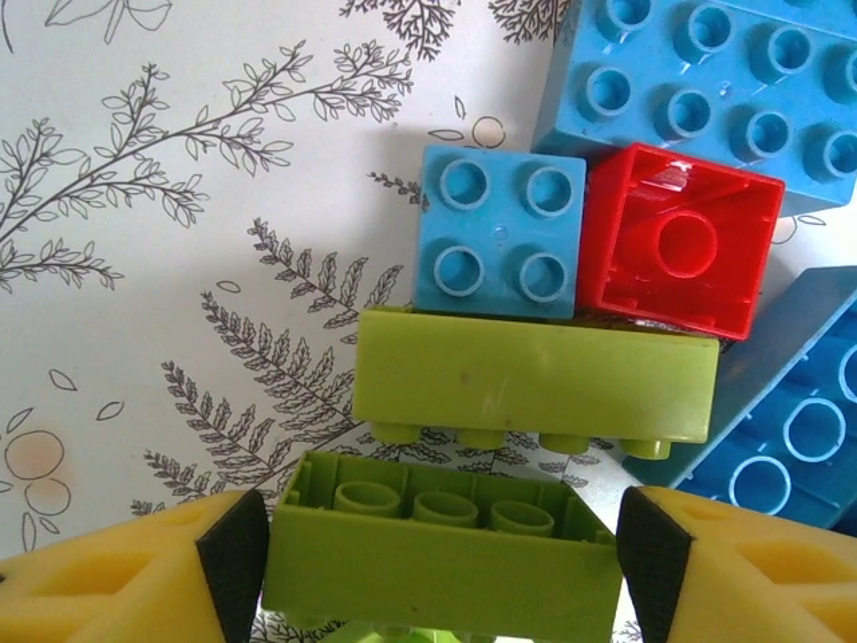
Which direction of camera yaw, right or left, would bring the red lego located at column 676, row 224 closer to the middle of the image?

Right

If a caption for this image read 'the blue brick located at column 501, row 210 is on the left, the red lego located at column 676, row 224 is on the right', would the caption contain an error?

No

